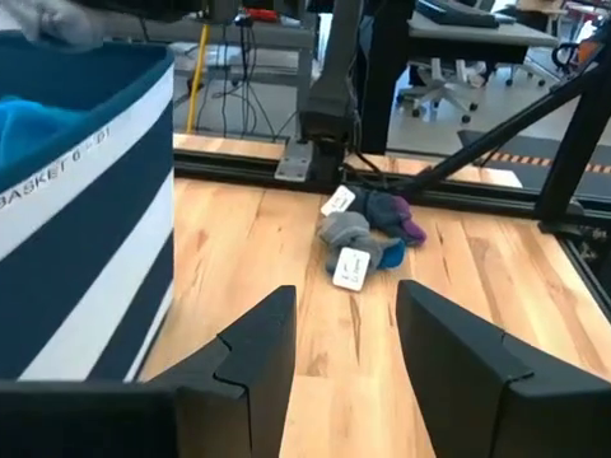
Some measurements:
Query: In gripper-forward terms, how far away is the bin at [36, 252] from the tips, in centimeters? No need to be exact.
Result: Approximately 8 centimeters
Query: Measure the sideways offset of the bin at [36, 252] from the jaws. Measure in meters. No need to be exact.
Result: Left by 0.14 meters
